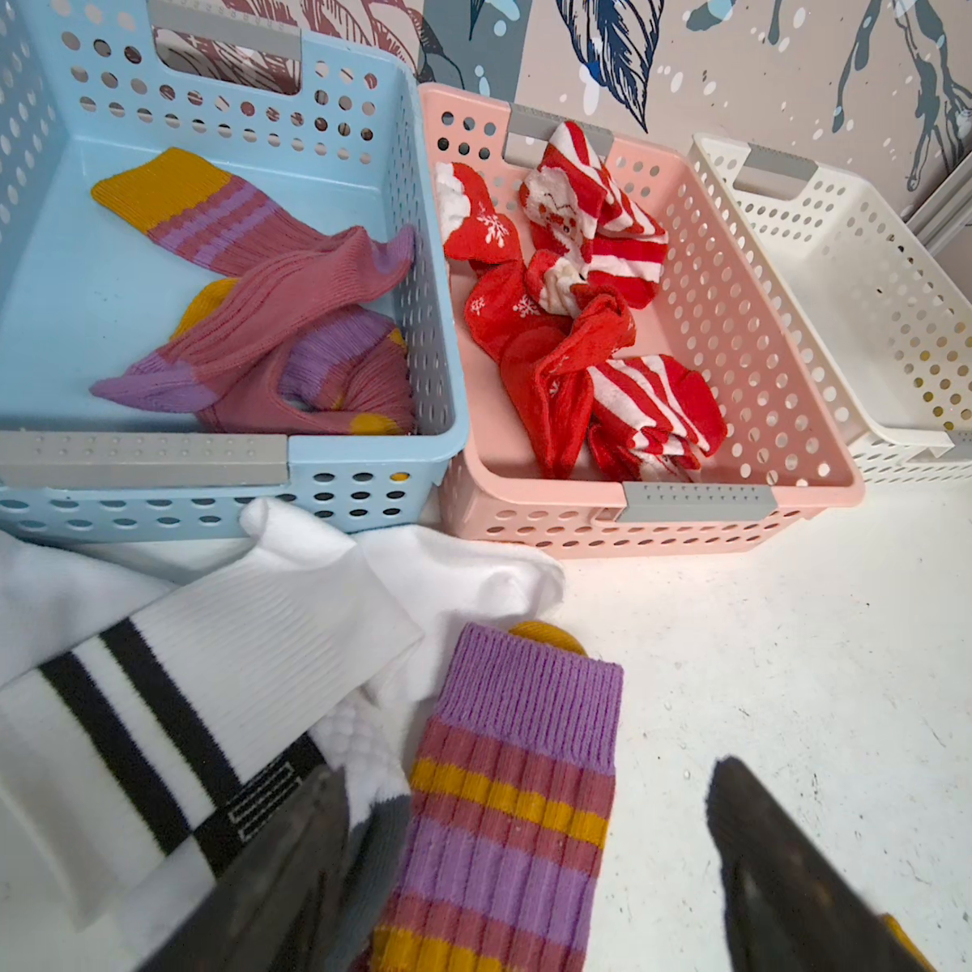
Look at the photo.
> Which way should the gripper move sideways to get away from the white sock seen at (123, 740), left or right?
right
> Does 3.1 cm of forward motion undershoot the white sock, in terms of where the gripper's fingertips end up?
yep
